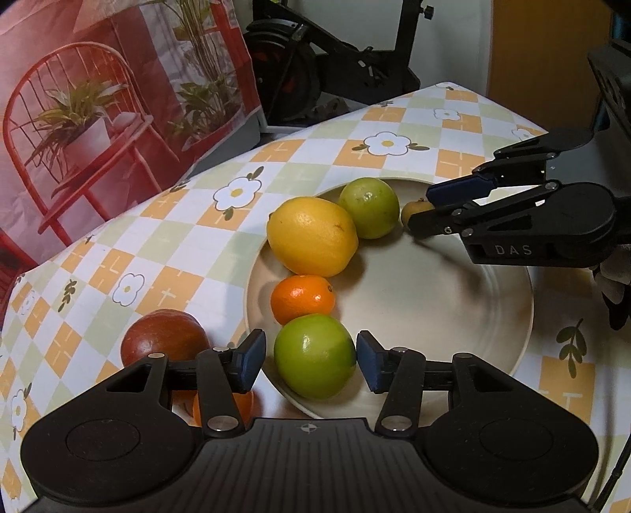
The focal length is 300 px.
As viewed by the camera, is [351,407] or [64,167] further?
[64,167]

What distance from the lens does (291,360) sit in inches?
5.44

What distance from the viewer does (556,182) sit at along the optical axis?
0.12m

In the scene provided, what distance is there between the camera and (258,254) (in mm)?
214

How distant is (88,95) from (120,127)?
0.480 feet

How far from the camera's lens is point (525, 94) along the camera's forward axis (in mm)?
486

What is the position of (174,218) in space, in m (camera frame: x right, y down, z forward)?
(-0.155, -0.056, 0.312)

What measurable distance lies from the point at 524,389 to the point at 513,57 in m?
0.77

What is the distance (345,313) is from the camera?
0.20 meters

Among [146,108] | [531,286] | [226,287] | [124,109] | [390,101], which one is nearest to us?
[531,286]

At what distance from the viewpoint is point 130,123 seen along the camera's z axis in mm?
649

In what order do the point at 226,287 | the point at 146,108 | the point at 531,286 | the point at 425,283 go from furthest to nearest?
1. the point at 146,108
2. the point at 226,287
3. the point at 425,283
4. the point at 531,286

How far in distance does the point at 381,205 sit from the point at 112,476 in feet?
0.69

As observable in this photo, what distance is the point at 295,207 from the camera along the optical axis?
0.19 meters

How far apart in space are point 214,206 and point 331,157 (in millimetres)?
141

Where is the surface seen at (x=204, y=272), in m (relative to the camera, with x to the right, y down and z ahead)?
(-0.094, 0.004, 0.253)

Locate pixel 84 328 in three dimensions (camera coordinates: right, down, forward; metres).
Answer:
(-0.239, 0.065, 0.243)

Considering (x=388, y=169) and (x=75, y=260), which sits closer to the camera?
(x=388, y=169)

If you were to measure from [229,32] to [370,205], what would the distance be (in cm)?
106.7

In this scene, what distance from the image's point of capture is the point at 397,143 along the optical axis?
313 mm

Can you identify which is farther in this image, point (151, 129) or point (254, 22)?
point (254, 22)

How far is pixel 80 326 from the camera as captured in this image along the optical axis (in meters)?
0.24

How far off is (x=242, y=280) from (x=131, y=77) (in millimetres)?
779
